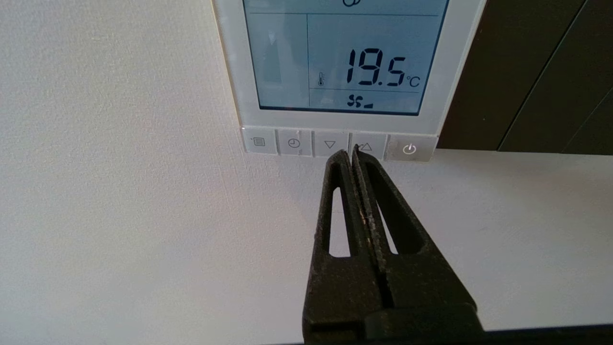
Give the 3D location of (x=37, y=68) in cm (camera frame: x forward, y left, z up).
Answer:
(13.2, 11.7, 4.6)

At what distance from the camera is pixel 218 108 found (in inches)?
5.64

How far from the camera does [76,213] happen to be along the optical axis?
0.628ft

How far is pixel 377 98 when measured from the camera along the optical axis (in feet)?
0.370

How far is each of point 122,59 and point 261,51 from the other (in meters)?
0.066

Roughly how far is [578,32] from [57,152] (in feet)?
0.765

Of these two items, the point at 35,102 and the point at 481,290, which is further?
the point at 481,290

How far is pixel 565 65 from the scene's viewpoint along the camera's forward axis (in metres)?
0.110

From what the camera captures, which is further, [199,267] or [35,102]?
[199,267]

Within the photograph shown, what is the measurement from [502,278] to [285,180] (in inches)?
6.43

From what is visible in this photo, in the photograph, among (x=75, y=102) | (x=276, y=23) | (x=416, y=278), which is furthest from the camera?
(x=75, y=102)

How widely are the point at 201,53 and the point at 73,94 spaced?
0.066 metres

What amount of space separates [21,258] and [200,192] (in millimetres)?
160

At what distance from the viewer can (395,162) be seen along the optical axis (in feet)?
0.508

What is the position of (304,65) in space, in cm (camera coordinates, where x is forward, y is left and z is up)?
(10.7, 0.1, 3.8)

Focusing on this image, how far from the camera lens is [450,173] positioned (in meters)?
0.157

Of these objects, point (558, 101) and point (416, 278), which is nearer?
point (416, 278)

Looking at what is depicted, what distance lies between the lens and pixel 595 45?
0.345 feet

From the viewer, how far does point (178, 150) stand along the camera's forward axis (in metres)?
0.160

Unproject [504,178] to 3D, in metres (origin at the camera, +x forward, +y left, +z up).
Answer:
(0.157, -0.100, -0.001)

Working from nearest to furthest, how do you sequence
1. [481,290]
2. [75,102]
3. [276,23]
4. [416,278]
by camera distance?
[416,278] → [276,23] → [75,102] → [481,290]

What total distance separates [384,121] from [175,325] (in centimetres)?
26.9

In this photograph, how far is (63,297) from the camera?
25.4 cm
